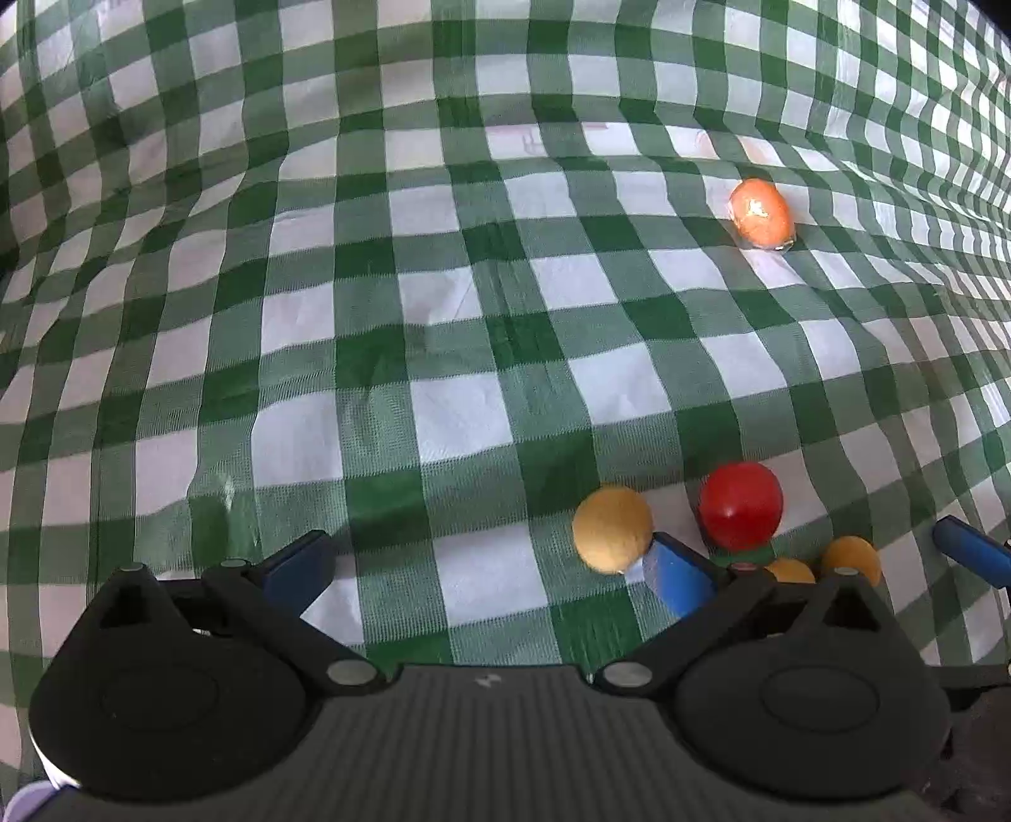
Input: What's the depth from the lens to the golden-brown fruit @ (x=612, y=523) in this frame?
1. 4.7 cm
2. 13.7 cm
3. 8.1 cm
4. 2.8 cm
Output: 2
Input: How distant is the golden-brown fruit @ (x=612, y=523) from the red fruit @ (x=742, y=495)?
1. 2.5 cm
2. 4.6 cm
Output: 2
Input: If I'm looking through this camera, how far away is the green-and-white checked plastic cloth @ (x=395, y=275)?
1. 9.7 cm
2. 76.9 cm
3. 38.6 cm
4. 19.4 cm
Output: 4
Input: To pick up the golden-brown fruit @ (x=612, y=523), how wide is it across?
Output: 2.7 cm.
